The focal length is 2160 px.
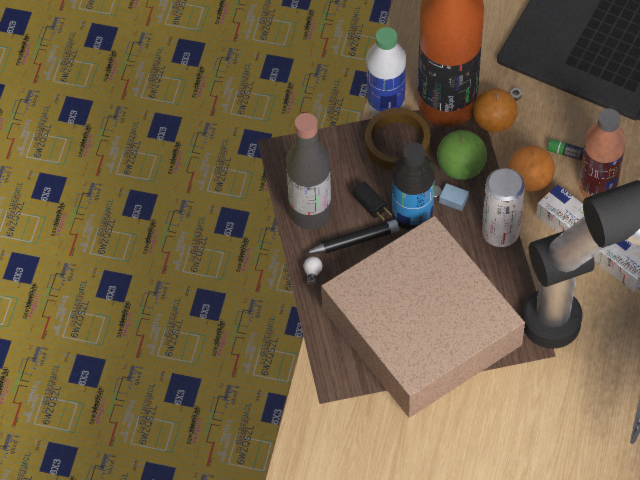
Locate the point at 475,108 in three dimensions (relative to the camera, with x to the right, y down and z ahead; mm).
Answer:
(224, -190, 3111)

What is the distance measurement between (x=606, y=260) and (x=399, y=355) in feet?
1.11

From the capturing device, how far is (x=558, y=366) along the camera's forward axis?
2947mm

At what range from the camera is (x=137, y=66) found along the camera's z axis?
4200 mm

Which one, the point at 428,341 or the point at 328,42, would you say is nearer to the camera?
the point at 428,341

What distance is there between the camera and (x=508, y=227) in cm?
299.2

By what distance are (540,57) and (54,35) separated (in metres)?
1.36

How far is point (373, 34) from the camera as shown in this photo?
4226 mm

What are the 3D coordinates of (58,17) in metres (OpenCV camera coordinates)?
(-0.517, -0.440, 4.263)

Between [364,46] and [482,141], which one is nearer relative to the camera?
[482,141]

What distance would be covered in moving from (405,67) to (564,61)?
259 millimetres

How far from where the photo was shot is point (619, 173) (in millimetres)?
3039

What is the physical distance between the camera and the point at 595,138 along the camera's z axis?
116.66 inches

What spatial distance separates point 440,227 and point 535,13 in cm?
43.5

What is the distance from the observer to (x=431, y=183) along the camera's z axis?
2.98m

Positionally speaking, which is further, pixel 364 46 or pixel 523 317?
pixel 364 46

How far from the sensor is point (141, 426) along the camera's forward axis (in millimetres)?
3811
